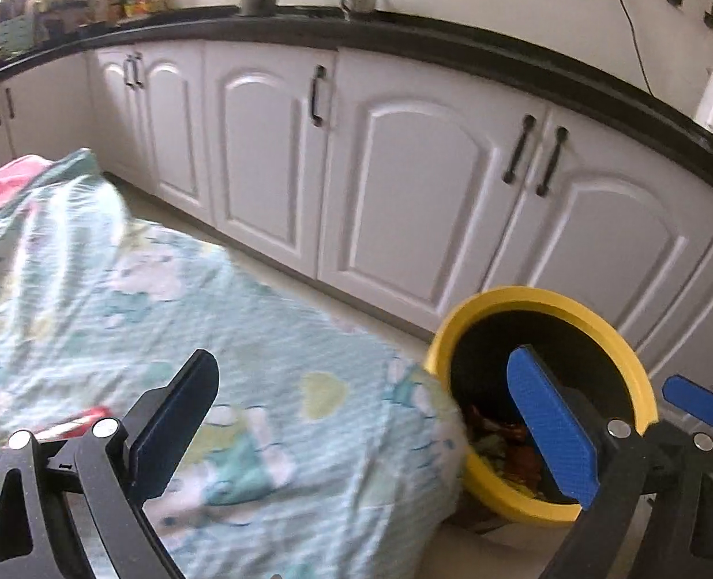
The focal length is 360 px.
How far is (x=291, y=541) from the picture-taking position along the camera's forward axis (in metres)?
0.150

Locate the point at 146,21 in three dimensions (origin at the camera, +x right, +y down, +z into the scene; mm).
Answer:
(-672, -823, 730)

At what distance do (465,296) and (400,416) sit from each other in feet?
1.914

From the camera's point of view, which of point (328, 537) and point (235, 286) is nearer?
point (328, 537)

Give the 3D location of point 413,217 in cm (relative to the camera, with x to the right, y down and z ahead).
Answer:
(11.6, -14.5, 70.0)

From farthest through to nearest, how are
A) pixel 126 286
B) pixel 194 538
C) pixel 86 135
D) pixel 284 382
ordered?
pixel 86 135, pixel 126 286, pixel 284 382, pixel 194 538

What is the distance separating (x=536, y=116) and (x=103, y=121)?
155.8 cm

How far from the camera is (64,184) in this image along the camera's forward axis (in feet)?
1.108

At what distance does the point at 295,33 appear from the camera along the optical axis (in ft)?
1.818

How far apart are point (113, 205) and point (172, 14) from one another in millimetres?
968

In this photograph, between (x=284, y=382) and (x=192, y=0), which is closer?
(x=284, y=382)

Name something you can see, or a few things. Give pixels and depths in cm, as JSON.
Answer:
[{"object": "black counter", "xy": [475, 44], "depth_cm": 44.1}, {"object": "patterned cloth", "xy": [244, 307], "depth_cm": 26.0}]

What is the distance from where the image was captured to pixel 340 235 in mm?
825

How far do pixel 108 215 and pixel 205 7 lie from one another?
43.37 inches

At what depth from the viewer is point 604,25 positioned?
23.82 inches

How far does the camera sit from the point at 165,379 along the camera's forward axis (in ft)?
0.678

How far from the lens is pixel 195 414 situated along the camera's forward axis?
9.2cm

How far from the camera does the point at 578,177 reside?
486 mm
